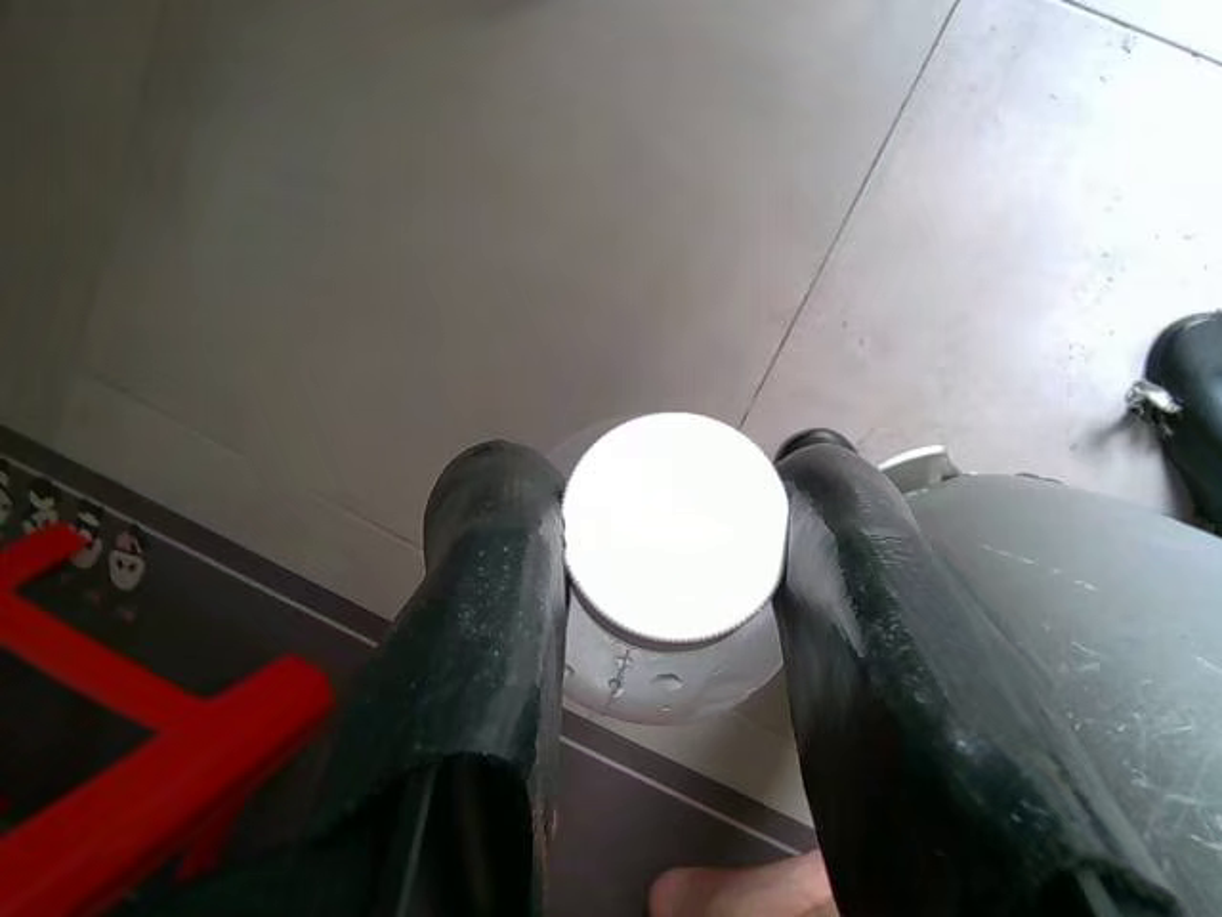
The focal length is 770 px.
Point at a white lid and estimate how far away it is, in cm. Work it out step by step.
Location: (673, 524)
Opposite edges: (675, 413), (675, 640)
Size in pixels = 640 − 413 = 227 px
Physical size ≈ 2.8 cm
Depth = focal length × physical size ÷ size in pixels = 770 × 2.8 ÷ 227 = 9.5 cm
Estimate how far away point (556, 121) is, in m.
0.610
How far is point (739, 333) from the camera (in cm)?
60.7
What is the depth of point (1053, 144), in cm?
54.6
